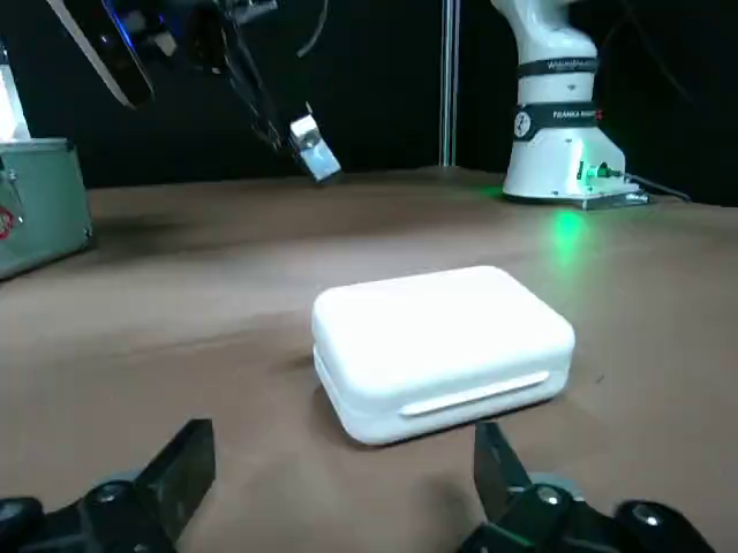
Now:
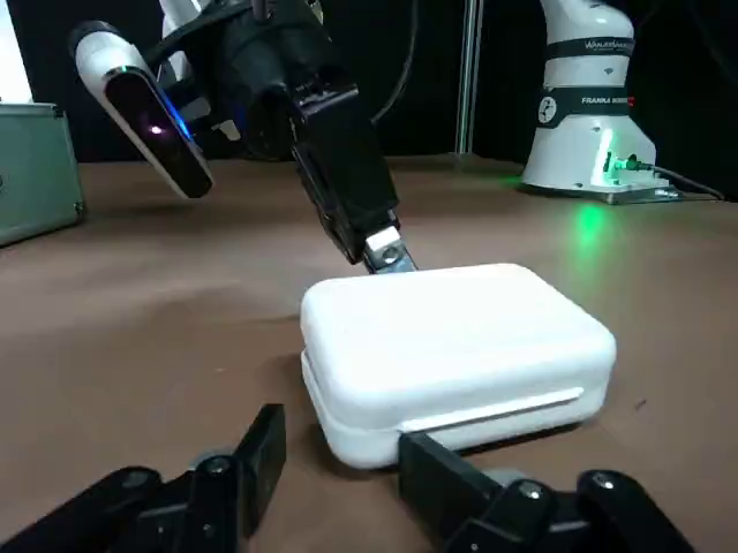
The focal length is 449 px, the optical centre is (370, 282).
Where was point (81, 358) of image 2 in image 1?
[115, 366]
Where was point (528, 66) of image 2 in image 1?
[503, 85]
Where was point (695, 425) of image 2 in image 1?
[644, 392]
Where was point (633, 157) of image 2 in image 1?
[604, 165]
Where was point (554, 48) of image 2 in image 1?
[525, 69]
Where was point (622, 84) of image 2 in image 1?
[589, 99]
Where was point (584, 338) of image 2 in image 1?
[544, 321]
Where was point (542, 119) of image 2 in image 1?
[518, 133]
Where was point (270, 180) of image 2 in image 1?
[264, 201]
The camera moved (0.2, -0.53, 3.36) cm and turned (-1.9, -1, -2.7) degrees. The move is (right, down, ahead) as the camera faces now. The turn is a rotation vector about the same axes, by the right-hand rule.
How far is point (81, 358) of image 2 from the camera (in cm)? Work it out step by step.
Match in image 1: (115, 366)
Lens distortion: small
Without the rotation = (115, 366) rotated by (1.9, 1, 2.7) degrees = (123, 338)
Parallax in x = 123 - 81 = 42 px
Pixels from centre = 123 - 370 = -247 px
Depth = (focal length · move right - pixels from centre · move ahead) / parallax = (449 · 0.2 - (-247) · 3.36) / 42 = (89.8 - (-829.92)) / 42 = 919.72 / 42 = 21.9 cm
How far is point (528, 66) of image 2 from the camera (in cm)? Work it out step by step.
Match in image 1: (503, 85)
Lens distortion: small
Without the rotation = (503, 85) rotated by (1.9, 1, 2.7) degrees = (523, 73)
Parallax in y = 73 - 66 = 7 px, too small to triangulate
Estimated depth ≈ 102.3 cm
